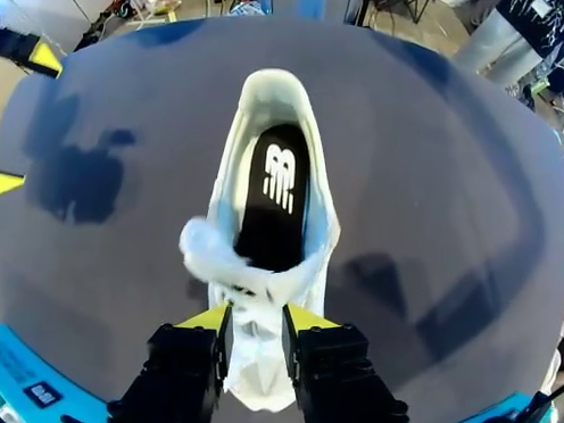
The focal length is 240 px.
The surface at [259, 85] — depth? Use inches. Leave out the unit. 5.9
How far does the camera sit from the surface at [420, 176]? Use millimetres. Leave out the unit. 258
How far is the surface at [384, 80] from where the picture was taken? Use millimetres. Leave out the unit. 281
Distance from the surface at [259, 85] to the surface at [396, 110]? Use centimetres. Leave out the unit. 21.2
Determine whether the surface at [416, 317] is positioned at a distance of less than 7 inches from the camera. no
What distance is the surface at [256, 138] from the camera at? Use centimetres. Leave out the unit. 20.0
